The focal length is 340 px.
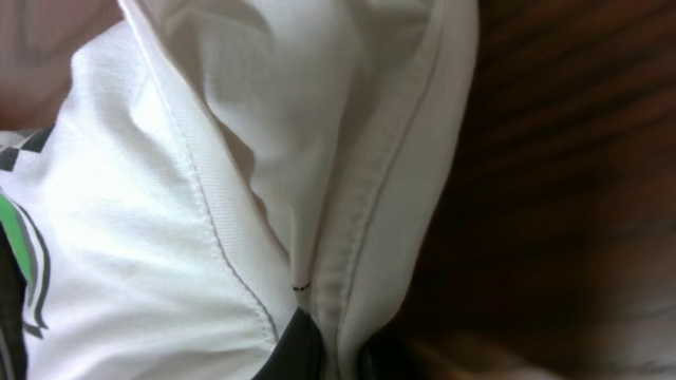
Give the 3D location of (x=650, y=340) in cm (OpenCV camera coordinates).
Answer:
(6.4, 3.1, 7.1)

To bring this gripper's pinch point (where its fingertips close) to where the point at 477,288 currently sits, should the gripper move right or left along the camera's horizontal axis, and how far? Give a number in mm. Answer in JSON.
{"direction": "right", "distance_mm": 36}

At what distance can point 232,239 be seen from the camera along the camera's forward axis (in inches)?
4.66

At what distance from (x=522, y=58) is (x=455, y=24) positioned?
0.72 inches

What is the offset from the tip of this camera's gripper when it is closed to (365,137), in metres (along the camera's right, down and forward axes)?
(0.008, -0.049, 0.004)

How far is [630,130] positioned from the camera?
0.221 feet

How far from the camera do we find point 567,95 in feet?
0.237

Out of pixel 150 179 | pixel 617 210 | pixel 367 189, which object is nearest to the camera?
pixel 617 210

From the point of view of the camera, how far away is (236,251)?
0.119m

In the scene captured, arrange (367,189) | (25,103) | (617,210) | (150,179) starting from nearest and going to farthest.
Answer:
1. (617,210)
2. (367,189)
3. (150,179)
4. (25,103)

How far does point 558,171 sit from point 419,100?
37 mm

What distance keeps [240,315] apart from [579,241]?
0.108m

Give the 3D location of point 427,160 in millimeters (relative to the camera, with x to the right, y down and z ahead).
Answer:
(23, -8, 92)

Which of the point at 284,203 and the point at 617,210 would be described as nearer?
the point at 617,210

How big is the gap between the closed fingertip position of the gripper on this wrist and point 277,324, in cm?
3.3

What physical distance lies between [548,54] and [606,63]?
11 millimetres

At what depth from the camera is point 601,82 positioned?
0.226 ft

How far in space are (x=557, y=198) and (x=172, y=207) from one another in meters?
0.121

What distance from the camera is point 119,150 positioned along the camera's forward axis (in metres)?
0.128

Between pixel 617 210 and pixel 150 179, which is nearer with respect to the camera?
pixel 617 210

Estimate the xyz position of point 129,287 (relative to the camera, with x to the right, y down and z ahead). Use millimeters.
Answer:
(-91, 42, 146)

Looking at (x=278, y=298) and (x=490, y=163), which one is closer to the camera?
(x=490, y=163)

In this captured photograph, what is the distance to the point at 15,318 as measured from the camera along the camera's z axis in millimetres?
214

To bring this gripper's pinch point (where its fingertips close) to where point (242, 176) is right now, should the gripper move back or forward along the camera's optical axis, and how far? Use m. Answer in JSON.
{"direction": "forward", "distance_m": 0.021}

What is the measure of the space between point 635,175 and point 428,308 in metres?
0.057

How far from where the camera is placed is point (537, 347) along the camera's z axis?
0.082 m

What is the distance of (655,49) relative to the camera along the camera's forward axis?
6.4cm
